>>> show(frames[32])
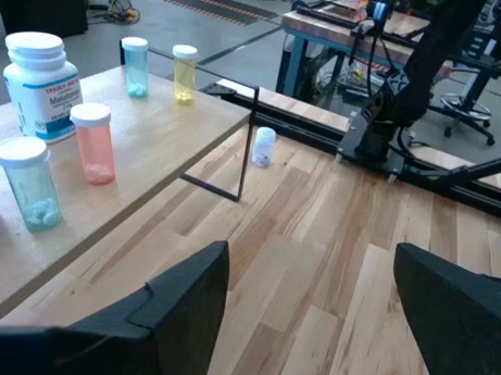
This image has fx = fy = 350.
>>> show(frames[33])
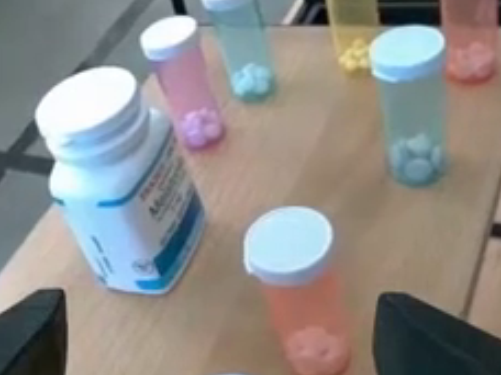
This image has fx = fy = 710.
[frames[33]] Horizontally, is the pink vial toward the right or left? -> left
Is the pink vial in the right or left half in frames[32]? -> left
